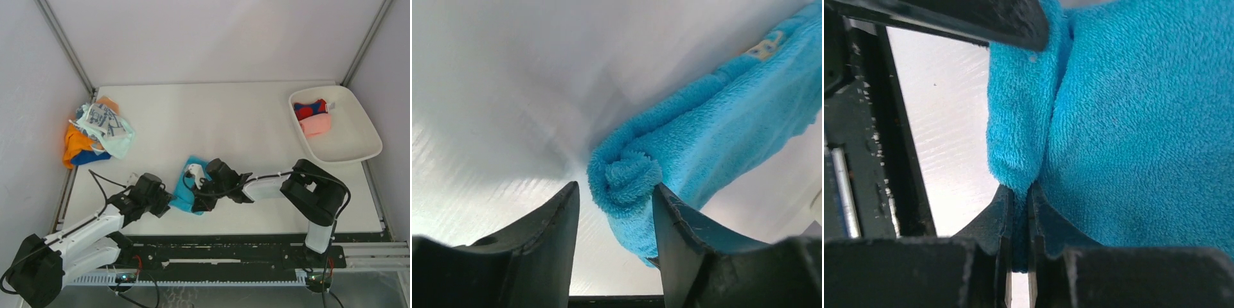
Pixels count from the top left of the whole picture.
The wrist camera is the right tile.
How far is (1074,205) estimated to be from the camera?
5.44 inches

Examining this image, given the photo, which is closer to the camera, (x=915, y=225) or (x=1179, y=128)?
(x=1179, y=128)

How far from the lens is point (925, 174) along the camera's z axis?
19.4 centimetres

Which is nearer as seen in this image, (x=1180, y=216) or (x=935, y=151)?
(x=1180, y=216)

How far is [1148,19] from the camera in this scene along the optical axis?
123mm

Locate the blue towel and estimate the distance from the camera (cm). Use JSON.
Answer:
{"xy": [1161, 128], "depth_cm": 12.4}

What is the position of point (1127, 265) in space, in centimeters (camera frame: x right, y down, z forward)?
(1.2, 1.3, 3.2)

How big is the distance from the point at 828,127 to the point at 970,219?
161mm

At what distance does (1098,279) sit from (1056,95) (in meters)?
0.117

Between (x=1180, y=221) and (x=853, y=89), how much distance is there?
24.7 centimetres

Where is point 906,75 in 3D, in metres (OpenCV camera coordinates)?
(-0.090, -0.057, 0.201)

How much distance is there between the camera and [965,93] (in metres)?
0.179

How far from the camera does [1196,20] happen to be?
0.118 meters

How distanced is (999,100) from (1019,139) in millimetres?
22

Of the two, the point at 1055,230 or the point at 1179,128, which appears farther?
the point at 1179,128

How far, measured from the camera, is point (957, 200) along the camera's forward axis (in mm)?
183

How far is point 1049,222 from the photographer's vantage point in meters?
0.089

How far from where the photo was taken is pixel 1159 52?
0.404ft
